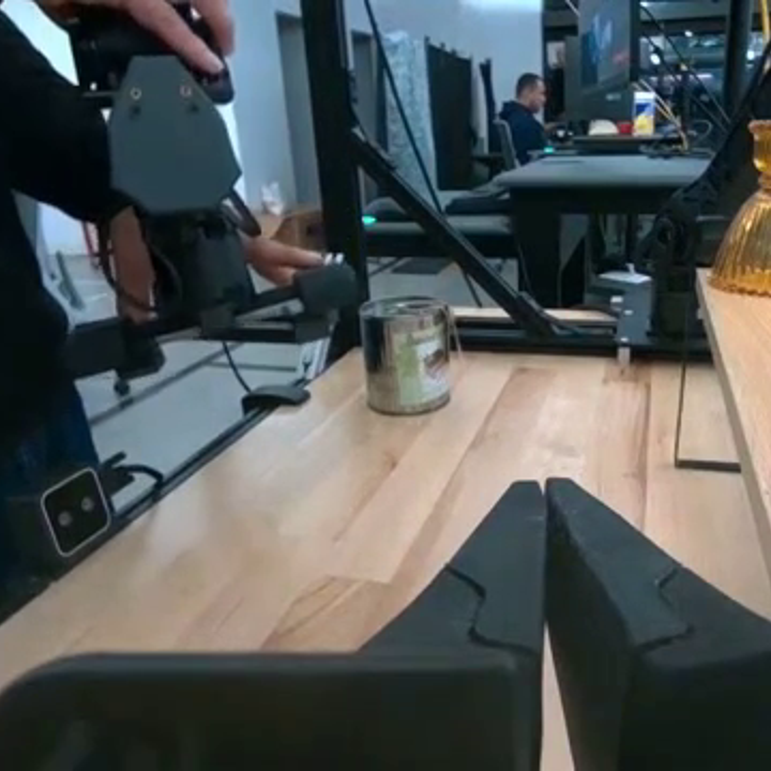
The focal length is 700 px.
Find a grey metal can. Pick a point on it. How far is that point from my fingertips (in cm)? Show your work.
Where the fingertips would meet: at (546, 507), depth ≈ 10.9 cm
Grey metal can: at (405, 322), depth ≈ 59.3 cm
Forward = object depth - fingertip depth = 59.3 - 10.9 = 48.4 cm
Right of the fingertips ≈ -7.3 cm
Down from the fingertips ≈ -7.5 cm
Total distance = √(forward² + right² + down²) = √(48.4² + (-7.3)² + (-7.5)²) = 49.5 cm
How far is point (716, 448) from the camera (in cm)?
53.2
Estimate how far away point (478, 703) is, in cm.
3.4
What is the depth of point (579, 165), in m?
1.35
